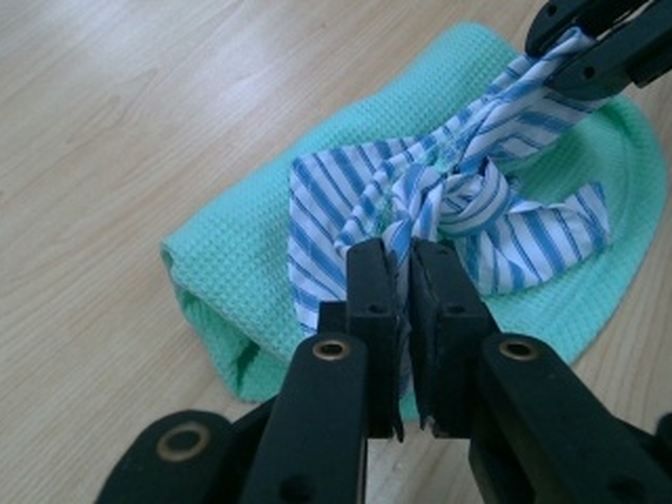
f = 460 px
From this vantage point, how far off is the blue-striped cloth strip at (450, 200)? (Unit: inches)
4.5 in.

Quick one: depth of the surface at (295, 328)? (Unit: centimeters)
It's roughly 13.0 cm from the lens.

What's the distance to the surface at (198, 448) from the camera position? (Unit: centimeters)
Around 5.6 cm.

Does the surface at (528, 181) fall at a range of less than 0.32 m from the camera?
Yes

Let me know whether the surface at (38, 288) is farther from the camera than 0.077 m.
Yes

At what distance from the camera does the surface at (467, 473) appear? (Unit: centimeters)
Around 13.0 cm.

